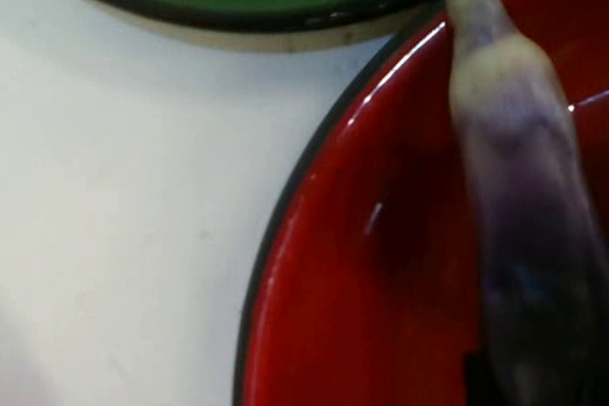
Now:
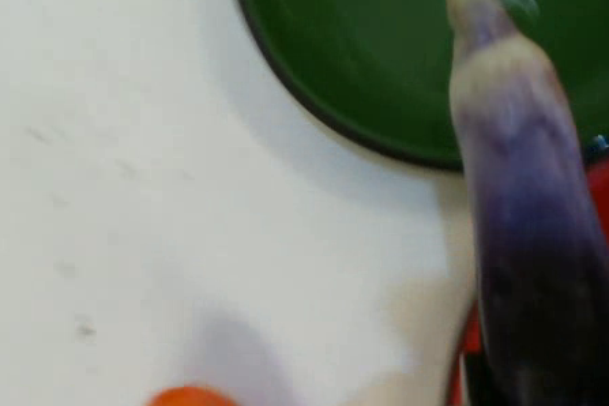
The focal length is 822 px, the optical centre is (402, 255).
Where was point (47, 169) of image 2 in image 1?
out of view
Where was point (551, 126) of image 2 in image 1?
moved
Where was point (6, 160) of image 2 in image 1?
out of view
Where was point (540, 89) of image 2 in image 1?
moved
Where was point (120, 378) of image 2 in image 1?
out of view
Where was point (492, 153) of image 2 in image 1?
moved
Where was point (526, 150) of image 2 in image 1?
moved
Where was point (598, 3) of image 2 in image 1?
out of view
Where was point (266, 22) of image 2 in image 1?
out of view
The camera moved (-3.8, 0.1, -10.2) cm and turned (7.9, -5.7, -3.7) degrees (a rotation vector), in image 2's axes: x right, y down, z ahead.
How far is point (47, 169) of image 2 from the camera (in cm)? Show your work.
Match in image 1: out of view, so can't triangulate
Depth ≈ 38.8 cm
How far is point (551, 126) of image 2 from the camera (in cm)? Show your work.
Match in image 1: it moved, so can't triangulate
Depth ≈ 15.9 cm
